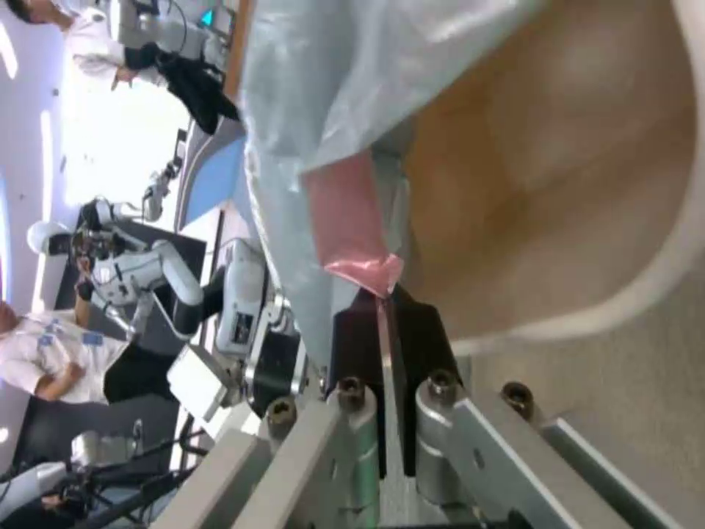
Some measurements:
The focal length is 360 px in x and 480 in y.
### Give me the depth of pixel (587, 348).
426 millimetres

